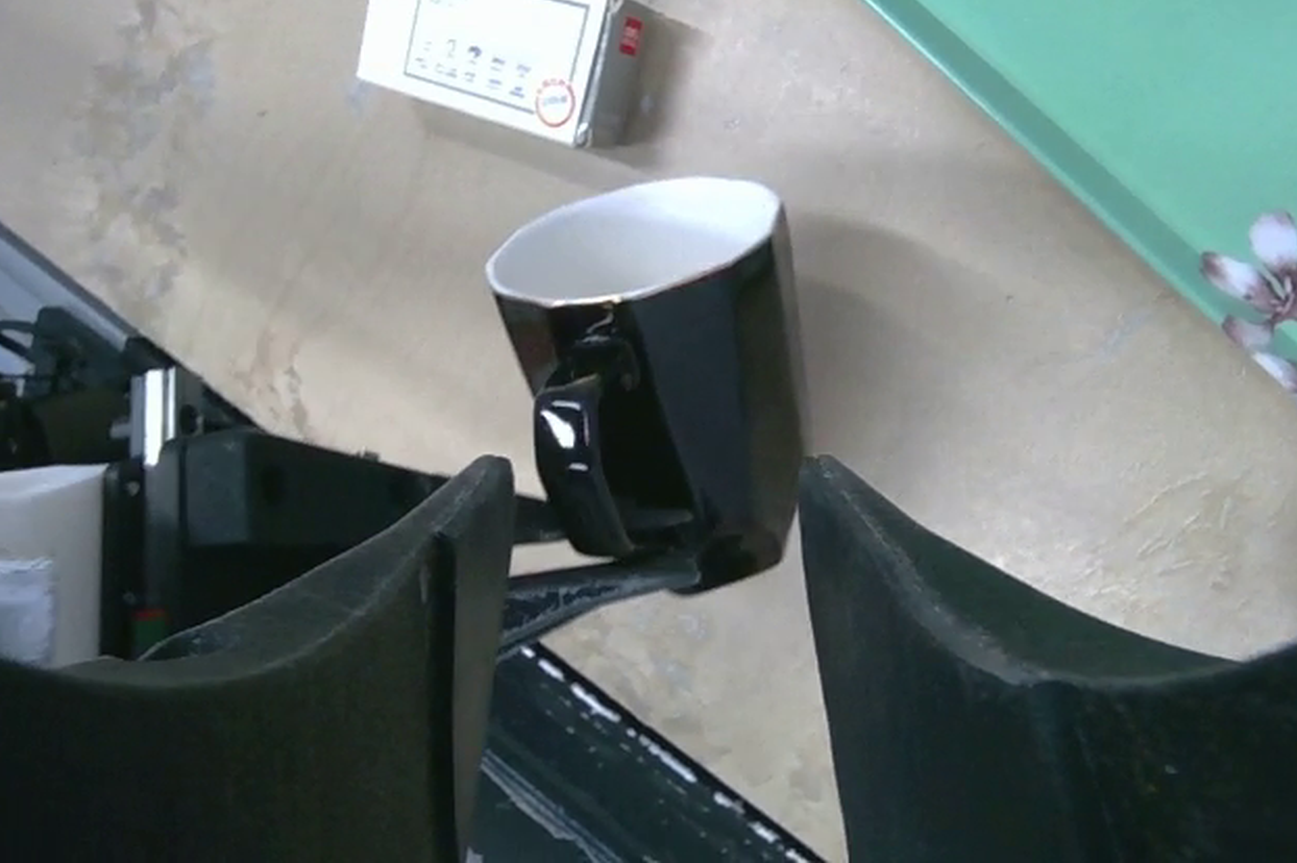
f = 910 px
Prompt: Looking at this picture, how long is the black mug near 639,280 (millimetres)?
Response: 116 millimetres.

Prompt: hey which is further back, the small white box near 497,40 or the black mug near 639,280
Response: The small white box.

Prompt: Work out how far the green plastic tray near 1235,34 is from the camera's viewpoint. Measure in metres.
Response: 0.256 metres.

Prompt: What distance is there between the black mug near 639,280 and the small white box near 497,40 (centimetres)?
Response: 15.9 centimetres.

